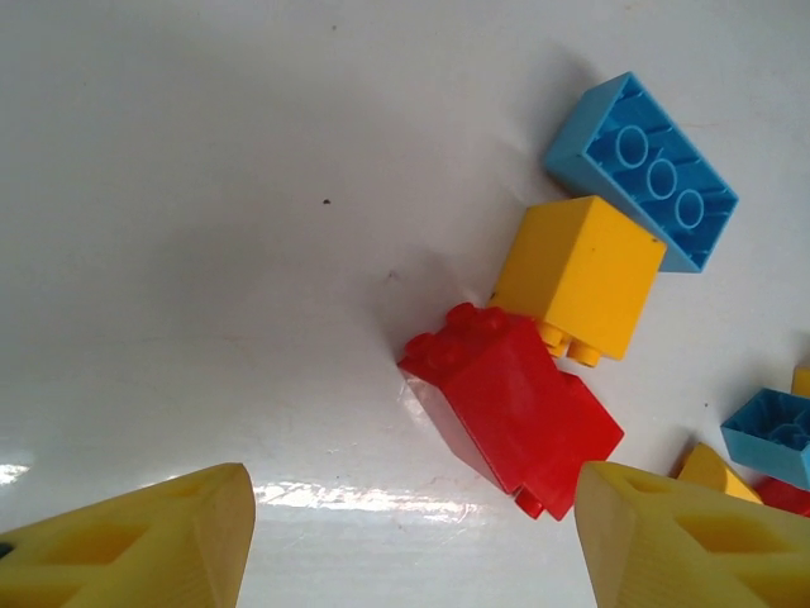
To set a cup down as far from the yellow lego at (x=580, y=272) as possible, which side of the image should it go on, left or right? left
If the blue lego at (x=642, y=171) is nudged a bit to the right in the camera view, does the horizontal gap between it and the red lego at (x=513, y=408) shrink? no
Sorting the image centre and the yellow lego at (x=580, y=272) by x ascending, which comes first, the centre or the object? the centre
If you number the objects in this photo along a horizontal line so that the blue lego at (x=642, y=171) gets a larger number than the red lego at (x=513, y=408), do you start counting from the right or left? left
